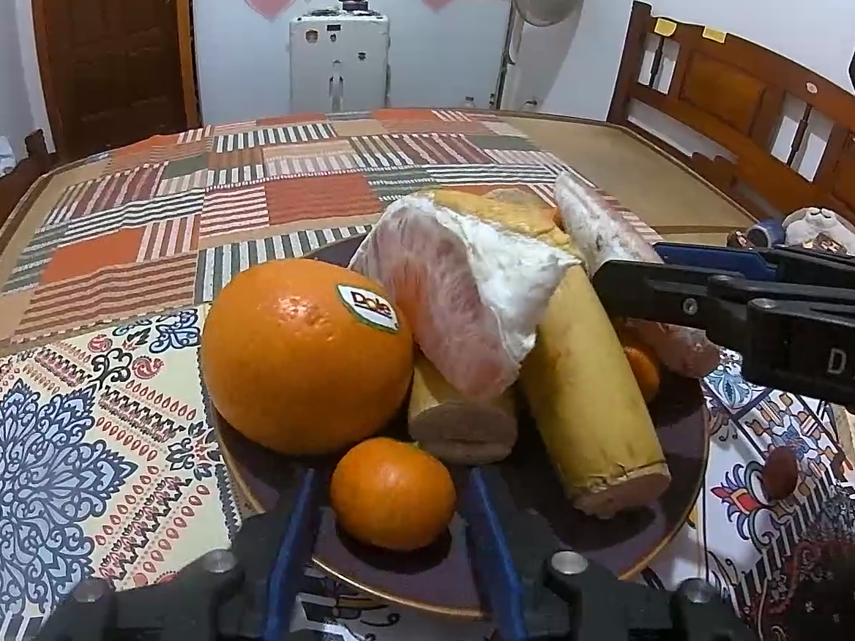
**Determine the physical width of the small orange seen at column 393, row 497. I need it in cm. Just the number.**
3.2

**Judging from the image, how far is the small orange seen at column 393, row 497 from the plate seen at column 433, row 579, in cm? Just the number.**
3.1

**Depth estimate for the small orange seen at column 393, row 497, please. I need it in cm. Just the number.**
10.1

